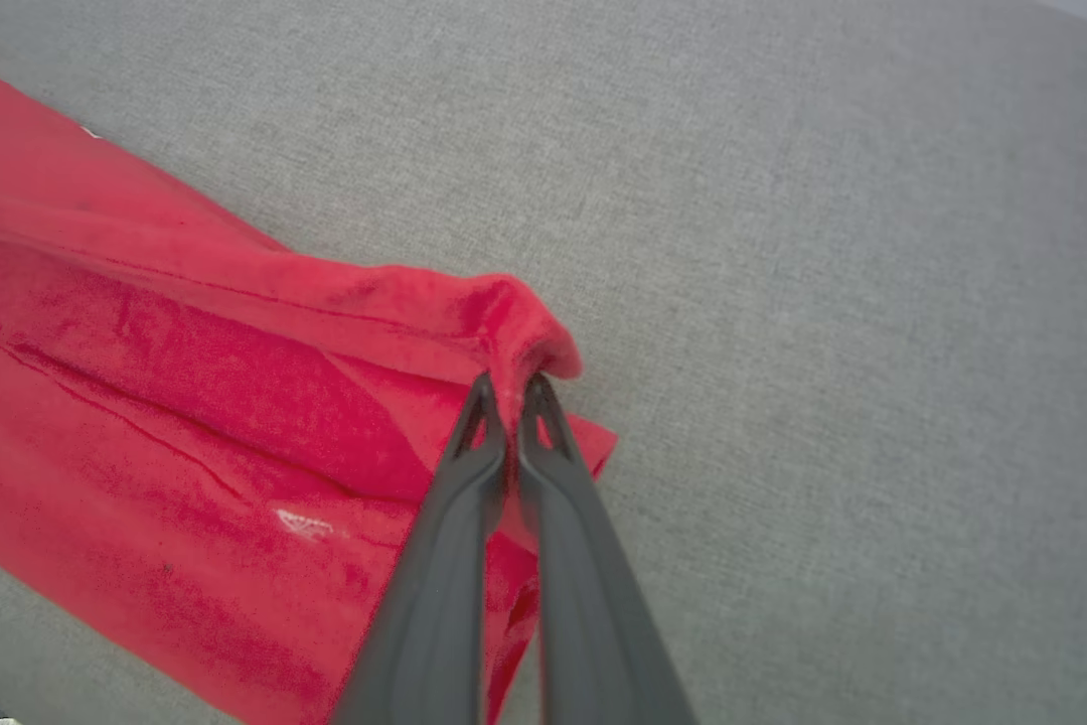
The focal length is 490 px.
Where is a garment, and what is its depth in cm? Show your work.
Pixel: (117, 402)
Opposite edges: (45, 596), (214, 203)
Size in pixels = √((214 - 45)² + (596 - 203)²) = 428 px
Real size ≈ 15.5 cm
Depth = focal length × real size / size in pixels = 490 × 15.5 / 428 = 17.7 cm
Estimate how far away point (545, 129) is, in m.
0.202
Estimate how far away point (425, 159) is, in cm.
19.8
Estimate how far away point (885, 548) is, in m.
0.154
